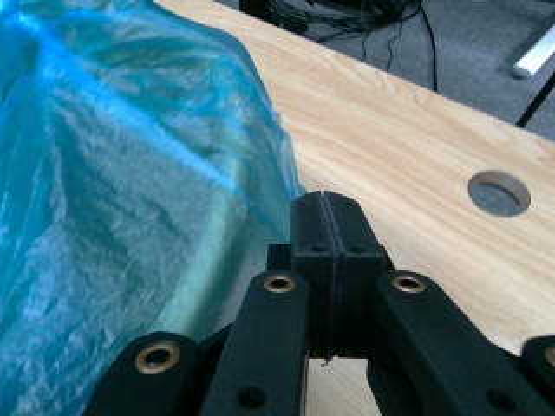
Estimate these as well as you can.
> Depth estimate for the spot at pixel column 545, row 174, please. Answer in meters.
0.322 meters.
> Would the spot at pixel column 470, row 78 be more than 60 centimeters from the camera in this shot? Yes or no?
Yes.
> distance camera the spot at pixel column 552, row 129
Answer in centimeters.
112.7 centimeters.
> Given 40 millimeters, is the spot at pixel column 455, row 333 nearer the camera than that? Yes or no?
No.
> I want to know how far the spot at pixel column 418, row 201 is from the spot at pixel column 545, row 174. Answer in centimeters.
11.6 centimeters.
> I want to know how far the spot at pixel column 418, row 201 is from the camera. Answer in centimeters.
31.9 centimeters.
